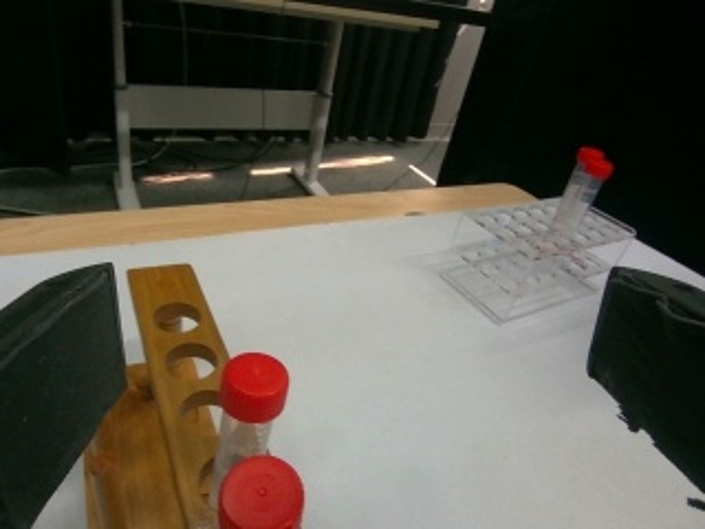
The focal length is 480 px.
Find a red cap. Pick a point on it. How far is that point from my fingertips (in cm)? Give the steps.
Where the fingertips would meet: at (351, 297), depth ≈ 11.4 cm
Red cap: at (263, 490), depth ≈ 11.6 cm
Forward = object depth - fingertip depth = 11.6 - 11.4 = 0.2 cm
Right of the fingertips ≈ -2.1 cm
Down from the fingertips ≈ 4.7 cm
Straight-line distance = sqrt(forward^2 + right^2 + down^2) = sqrt(0.2^2 + (-2.1)^2 + 4.7^2) = 5.2 cm
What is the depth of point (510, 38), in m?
1.393
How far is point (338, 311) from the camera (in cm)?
39.3
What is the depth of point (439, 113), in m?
2.824
